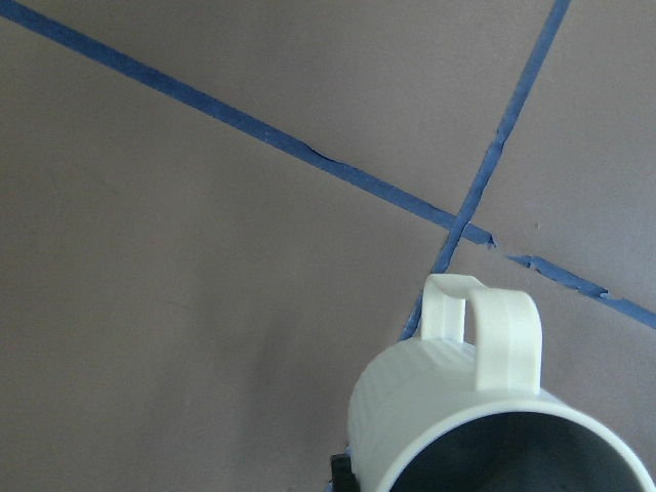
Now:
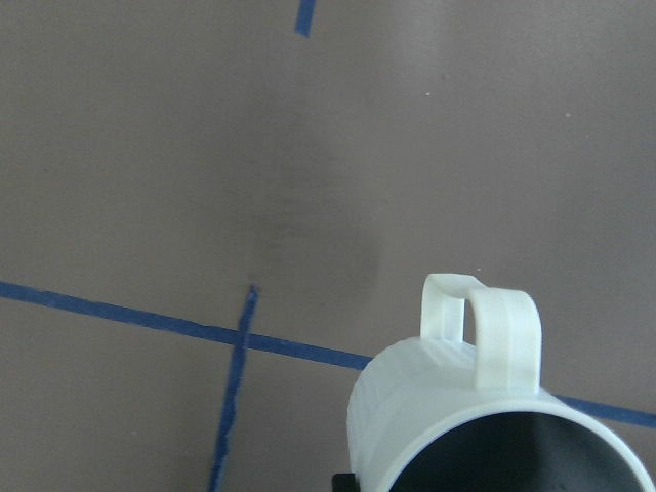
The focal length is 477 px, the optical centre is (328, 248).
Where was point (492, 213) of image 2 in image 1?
out of view
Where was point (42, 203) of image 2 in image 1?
out of view
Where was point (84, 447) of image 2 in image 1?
out of view
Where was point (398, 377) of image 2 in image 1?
moved
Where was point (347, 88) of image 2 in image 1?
out of view
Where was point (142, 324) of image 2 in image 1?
out of view
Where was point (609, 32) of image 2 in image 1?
out of view
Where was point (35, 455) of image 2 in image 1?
out of view
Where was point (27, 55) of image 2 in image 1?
out of view
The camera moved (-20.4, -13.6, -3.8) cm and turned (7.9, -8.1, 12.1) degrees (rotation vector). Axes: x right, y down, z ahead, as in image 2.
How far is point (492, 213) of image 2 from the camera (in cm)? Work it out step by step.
Match in image 1: out of view, so can't triangulate
Depth ≈ 32.3 cm
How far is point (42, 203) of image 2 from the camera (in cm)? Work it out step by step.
Match in image 1: out of view, so can't triangulate
Depth ≈ 31.0 cm
